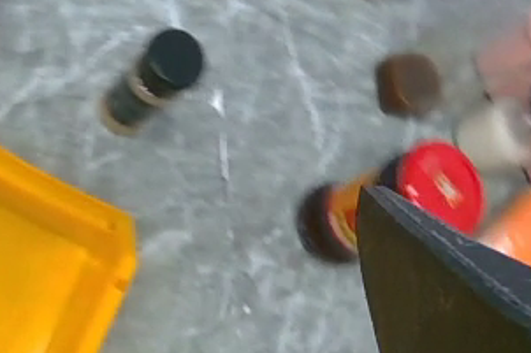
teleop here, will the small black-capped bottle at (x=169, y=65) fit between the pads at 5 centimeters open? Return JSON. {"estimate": true}
